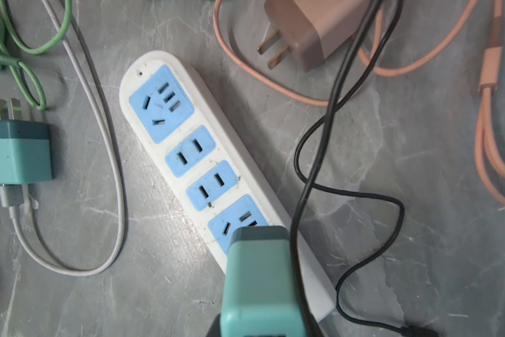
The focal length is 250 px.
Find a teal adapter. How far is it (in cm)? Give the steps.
Pixel: (263, 332)
Opposite edges: (220, 318), (299, 311)
Apparent span = √((299 - 220)² + (318 - 311)²) = 79 px
Actual span ≈ 2.3 cm
Depth = focal length · actual span / apparent span = 250 · 2.3 / 79 = 7.3 cm
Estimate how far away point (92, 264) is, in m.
0.21
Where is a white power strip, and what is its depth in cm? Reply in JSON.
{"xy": [183, 129], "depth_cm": 15.3}
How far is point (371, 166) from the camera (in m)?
0.16
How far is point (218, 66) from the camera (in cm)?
17.5
